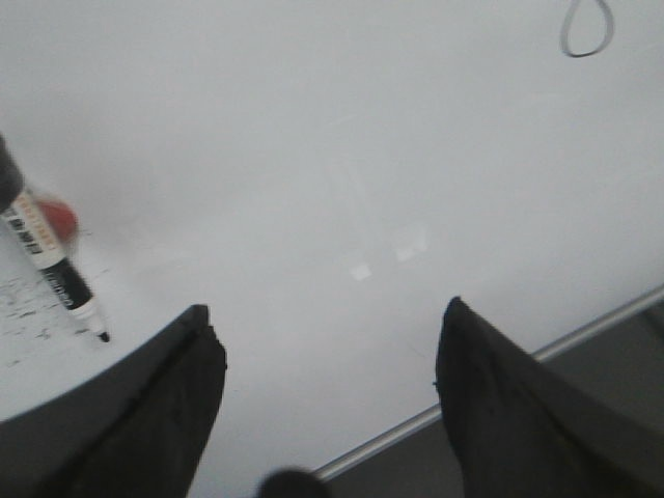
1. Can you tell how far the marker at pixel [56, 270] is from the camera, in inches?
That's 10.3 inches.
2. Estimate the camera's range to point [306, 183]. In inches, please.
Roughly 12.6 inches.
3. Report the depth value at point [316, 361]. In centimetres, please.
About 38.3 centimetres from the camera.
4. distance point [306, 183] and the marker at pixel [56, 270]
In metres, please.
Approximately 0.146 metres.
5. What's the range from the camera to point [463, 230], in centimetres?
That's 38.0 centimetres.
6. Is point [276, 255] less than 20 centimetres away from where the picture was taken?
No.
